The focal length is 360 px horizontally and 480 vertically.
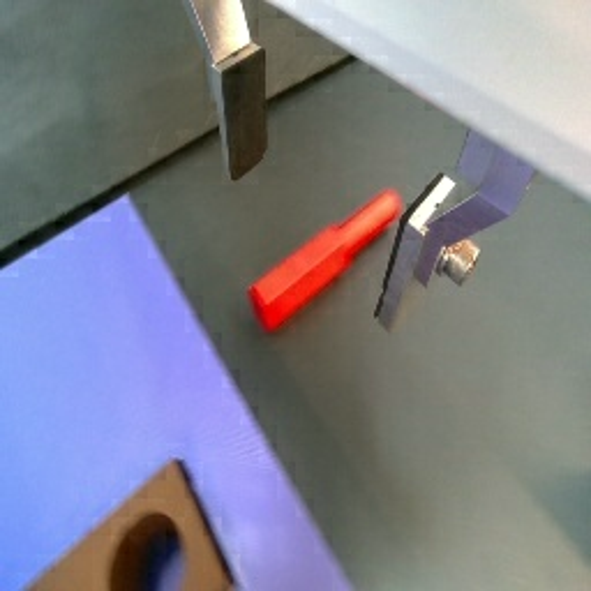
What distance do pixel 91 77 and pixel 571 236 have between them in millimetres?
316

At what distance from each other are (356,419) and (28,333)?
14.0cm

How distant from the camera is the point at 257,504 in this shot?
0.106m

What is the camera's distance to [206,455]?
0.113 m

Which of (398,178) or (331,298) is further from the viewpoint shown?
(398,178)

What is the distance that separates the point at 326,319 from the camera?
200mm

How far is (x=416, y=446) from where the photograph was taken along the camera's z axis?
0.168 m

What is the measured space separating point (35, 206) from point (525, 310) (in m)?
0.295

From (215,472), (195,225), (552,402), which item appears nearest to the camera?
(215,472)

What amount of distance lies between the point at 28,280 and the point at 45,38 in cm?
14.2

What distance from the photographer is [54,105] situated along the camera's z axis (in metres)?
0.223

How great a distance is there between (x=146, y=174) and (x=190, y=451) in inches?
7.55

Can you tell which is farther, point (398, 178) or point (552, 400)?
point (398, 178)

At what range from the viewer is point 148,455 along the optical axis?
0.370 ft

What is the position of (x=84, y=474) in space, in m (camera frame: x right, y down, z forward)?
(-0.063, 0.041, 0.111)

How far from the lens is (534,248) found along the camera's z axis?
222 millimetres

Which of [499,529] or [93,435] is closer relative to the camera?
[93,435]

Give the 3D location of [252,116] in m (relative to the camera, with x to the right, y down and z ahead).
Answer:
(-0.015, -0.058, 0.155)

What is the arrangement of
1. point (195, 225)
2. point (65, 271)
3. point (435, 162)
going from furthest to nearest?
point (435, 162) → point (195, 225) → point (65, 271)

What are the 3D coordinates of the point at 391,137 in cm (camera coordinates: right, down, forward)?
(7.8, -9.2, 27.4)

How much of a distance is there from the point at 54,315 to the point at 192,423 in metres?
0.067

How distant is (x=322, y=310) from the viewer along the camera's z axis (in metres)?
0.203

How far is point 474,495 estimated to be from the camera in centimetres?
15.7
